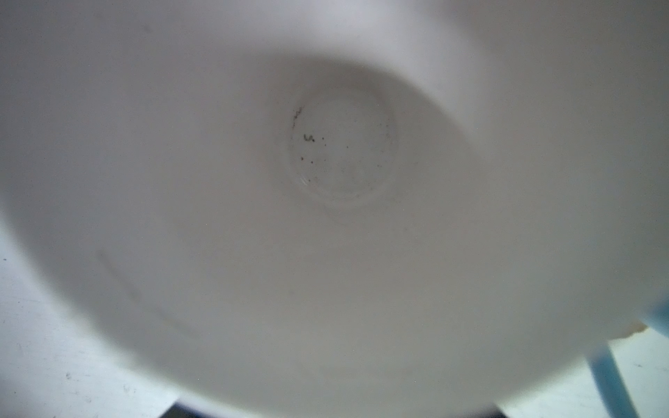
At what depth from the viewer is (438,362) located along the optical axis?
0.243 feet

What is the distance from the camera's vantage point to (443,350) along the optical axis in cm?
6.8

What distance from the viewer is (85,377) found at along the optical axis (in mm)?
147

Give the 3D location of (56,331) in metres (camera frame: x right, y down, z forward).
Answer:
(-0.172, 0.073, 0.146)

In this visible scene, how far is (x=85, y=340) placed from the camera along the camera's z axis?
14.6 cm

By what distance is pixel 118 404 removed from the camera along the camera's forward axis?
0.148 metres

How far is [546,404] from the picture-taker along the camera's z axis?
13.6cm

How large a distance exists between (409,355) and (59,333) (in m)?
0.209

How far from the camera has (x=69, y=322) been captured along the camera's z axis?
146 millimetres

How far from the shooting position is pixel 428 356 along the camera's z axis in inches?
3.06

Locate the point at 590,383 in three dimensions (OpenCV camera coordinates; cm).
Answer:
(14.7, 9.4, 13.4)

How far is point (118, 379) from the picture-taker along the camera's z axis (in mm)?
146

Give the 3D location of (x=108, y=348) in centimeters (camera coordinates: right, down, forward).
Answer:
(-13.8, 8.2, 14.5)

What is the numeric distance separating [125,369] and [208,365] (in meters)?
0.141
